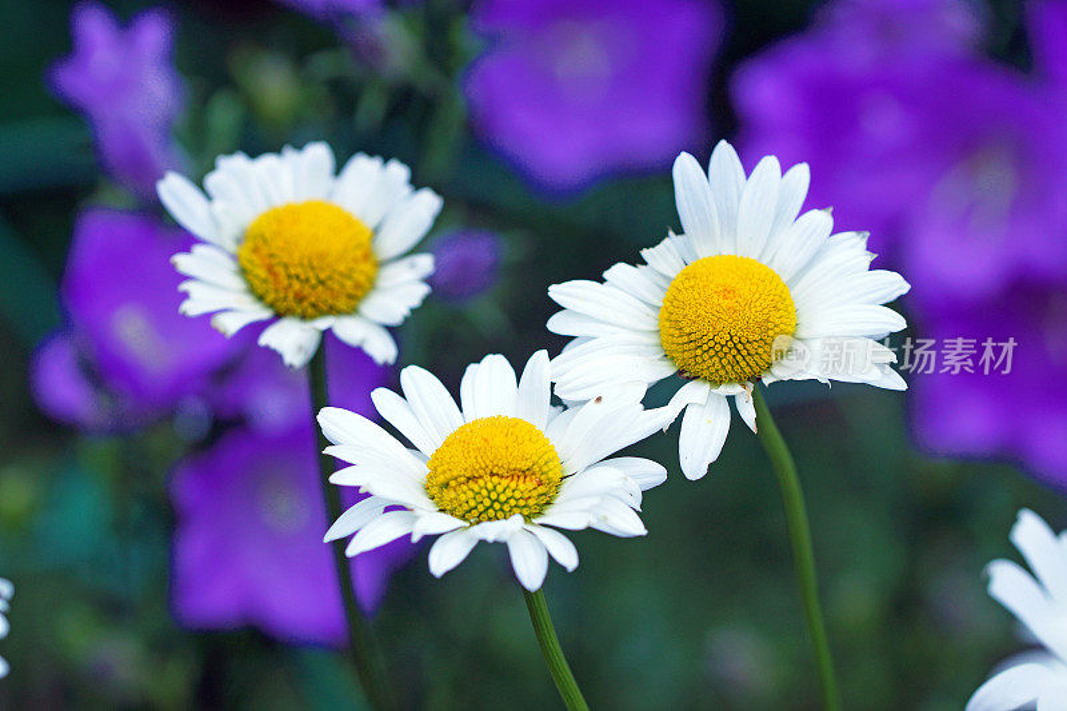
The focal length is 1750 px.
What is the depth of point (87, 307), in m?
0.33
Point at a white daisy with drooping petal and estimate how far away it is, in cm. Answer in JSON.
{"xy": [730, 304], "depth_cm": 21.3}
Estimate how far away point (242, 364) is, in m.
0.33
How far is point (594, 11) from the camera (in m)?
0.47
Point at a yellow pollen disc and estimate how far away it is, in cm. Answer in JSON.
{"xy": [308, 259], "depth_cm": 23.5}
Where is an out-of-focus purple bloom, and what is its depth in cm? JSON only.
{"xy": [264, 540], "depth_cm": 36.6}
